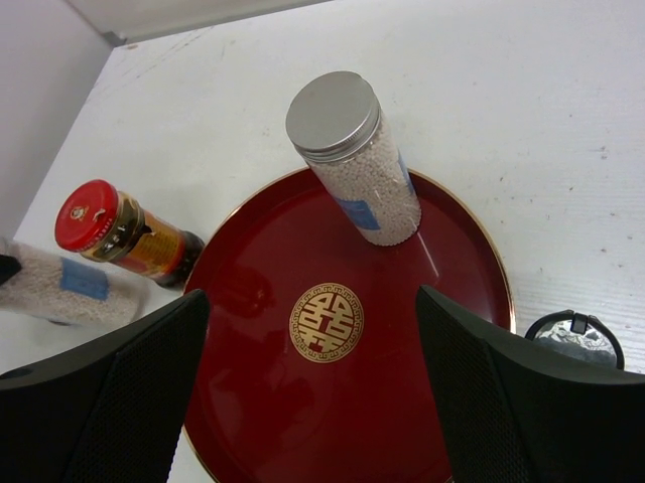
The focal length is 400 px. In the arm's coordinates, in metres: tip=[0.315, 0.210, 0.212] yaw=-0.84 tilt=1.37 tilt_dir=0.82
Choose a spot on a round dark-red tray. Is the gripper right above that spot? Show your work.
Round dark-red tray: pixel (276, 417)
Where the gripper would land: (418, 373)
Gap right in the picture ≈ -0.124 m
Gap up in the picture ≈ -0.027 m
Picture right, in the arm's axes = (cos(yaw), sin(yaw)) = (cos(-0.84), sin(-0.84)) = (0.667, -0.745)
Picture up, in the arm's axes = (-sin(yaw), cos(yaw)) = (0.745, 0.667)
Move = gap right * picture right + gap up * picture up = -0.124 * (0.667, -0.745) + (-0.027) * (0.745, 0.667) = (-0.103, 0.074) m
Target = tip + move = (0.315, 0.210) + (-0.103, 0.074) = (0.212, 0.284) m
Length of the move = sqrt((-0.103)^2 + 0.074^2) = 0.127 m
Lined up (within 0.02 m)? 0.127 >= 0.02, so no
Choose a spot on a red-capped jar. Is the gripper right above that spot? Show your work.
Red-capped jar: pixel (104, 225)
Where the gripper would land: (418, 373)
Gap right in the picture ≈ -0.213 m
Gap up in the picture ≈ 0.110 m
Picture right, in the arm's axes = (cos(yaw), sin(yaw)) = (cos(-0.84), sin(-0.84)) = (0.667, -0.745)
Picture up, in the arm's axes = (-sin(yaw), cos(yaw)) = (0.745, 0.667)
Move = gap right * picture right + gap up * picture up = -0.213 * (0.667, -0.745) + 0.110 * (0.745, 0.667) = (-0.060, 0.232) m
Target = tip + move = (0.315, 0.210) + (-0.060, 0.232) = (0.255, 0.442) m
Length of the move = sqrt((-0.060)^2 + 0.232^2) = 0.240 m
Lined up (within 0.02 m)? 0.240 >= 0.02, so no
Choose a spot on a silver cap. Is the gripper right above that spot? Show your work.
Silver cap: pixel (335, 113)
Where the gripper would land: (418, 373)
Gap right in the picture ≈ -0.002 m
Gap up in the picture ≈ 0.124 m
Picture right, in the arm's axes = (cos(yaw), sin(yaw)) = (cos(-0.84), sin(-0.84)) = (0.667, -0.745)
Picture up, in the arm's axes = (-sin(yaw), cos(yaw)) = (0.745, 0.667)
Move = gap right * picture right + gap up * picture up = -0.002 * (0.667, -0.745) + 0.124 * (0.745, 0.667) = (0.091, 0.084) m
Target = tip + move = (0.315, 0.210) + (0.091, 0.084) = (0.406, 0.294) m
Length of the move = sqrt(0.091^2 + 0.084^2) = 0.124 m
Lined up (within 0.02 m)? 0.124 >= 0.02, so no
